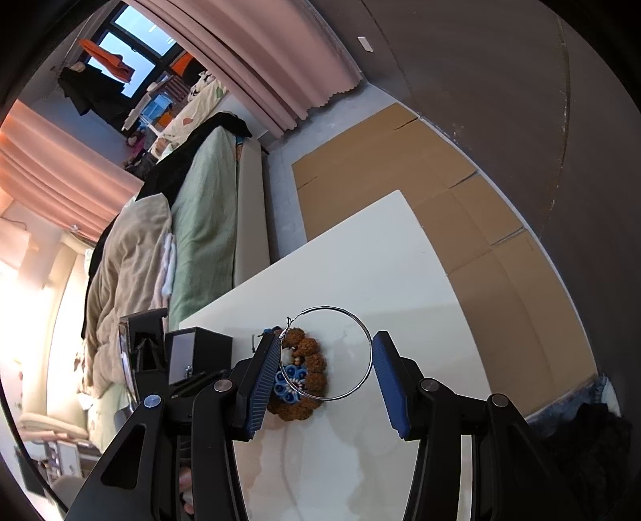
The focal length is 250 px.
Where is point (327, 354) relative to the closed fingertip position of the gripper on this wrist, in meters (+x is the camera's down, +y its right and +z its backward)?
(0.039, 0.002, -0.100)

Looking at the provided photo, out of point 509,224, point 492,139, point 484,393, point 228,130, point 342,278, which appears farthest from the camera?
point 228,130

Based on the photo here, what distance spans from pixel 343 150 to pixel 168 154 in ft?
2.99

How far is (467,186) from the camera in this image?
0.66m

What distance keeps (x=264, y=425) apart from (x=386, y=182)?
33.80 inches

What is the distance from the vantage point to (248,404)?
0.07m

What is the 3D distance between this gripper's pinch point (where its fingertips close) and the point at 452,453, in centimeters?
9.0

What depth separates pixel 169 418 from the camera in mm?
62

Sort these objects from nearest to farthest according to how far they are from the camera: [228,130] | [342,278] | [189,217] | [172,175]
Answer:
[342,278] < [189,217] < [172,175] < [228,130]

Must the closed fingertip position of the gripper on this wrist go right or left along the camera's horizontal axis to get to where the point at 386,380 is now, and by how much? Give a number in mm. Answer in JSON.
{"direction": "right", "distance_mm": 24}

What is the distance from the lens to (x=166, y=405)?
2.62 inches

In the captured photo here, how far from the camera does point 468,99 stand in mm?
443

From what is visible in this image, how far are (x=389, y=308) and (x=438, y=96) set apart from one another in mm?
805

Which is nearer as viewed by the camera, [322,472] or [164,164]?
[322,472]

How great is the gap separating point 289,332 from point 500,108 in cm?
61.5

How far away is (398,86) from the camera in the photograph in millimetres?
856

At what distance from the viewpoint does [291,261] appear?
1.000 feet

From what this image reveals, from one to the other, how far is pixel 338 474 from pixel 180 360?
11.23 inches

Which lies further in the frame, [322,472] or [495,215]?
[495,215]

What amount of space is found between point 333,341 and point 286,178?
1186 millimetres

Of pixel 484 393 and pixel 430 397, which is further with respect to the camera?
pixel 484 393

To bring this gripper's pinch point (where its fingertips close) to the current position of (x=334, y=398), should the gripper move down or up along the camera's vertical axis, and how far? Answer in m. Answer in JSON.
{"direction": "down", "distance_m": 0.075}

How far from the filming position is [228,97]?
1154mm

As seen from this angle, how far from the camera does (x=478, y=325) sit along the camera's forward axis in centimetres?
52.0

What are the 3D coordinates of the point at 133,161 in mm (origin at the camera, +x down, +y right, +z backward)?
(-1085, -1812, -1635)

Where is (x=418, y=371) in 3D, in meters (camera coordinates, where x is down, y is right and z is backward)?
(0.037, 0.037, -0.086)

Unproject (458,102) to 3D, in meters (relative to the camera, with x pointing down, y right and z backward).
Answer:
(-0.506, 0.393, -0.510)
